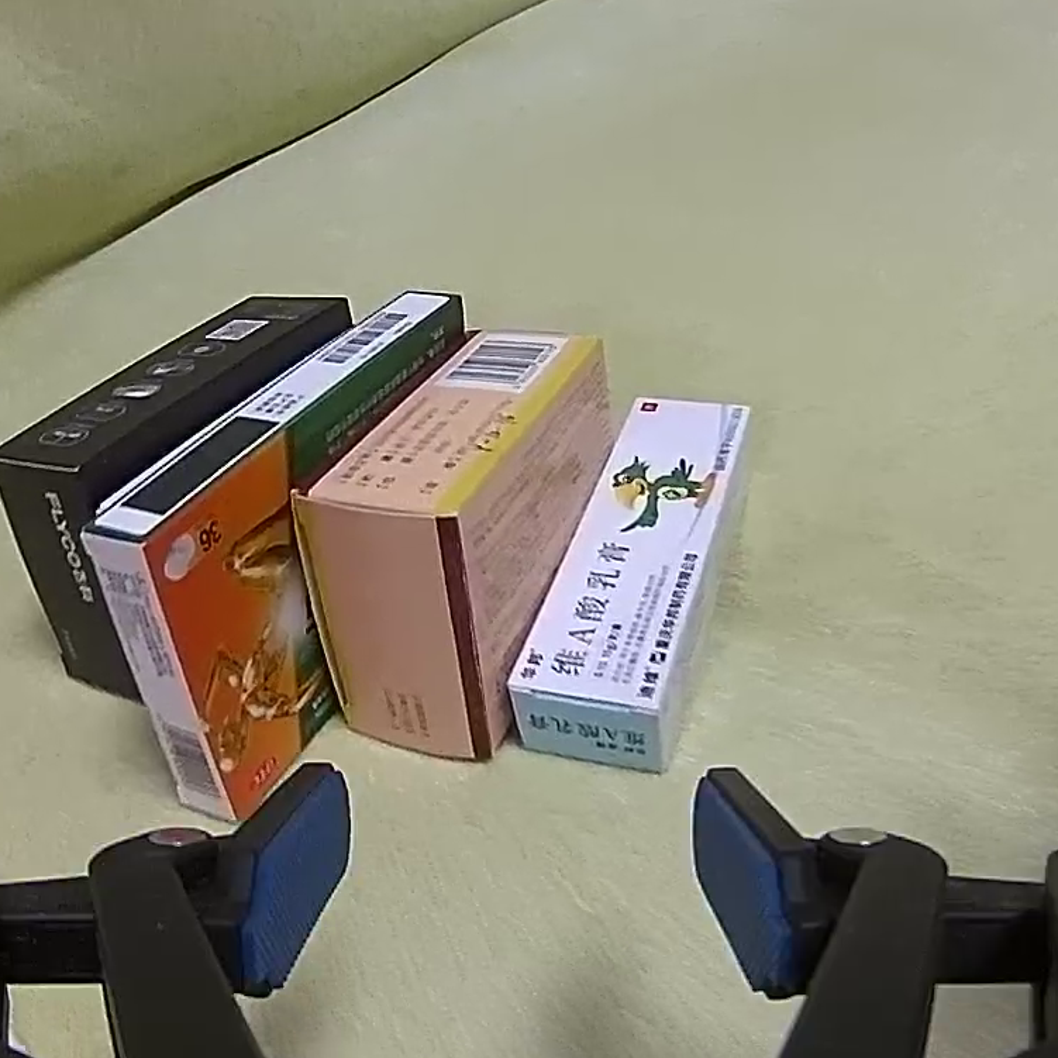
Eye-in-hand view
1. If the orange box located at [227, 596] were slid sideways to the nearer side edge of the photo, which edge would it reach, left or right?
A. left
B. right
A
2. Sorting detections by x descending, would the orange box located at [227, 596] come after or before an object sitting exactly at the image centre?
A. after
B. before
A
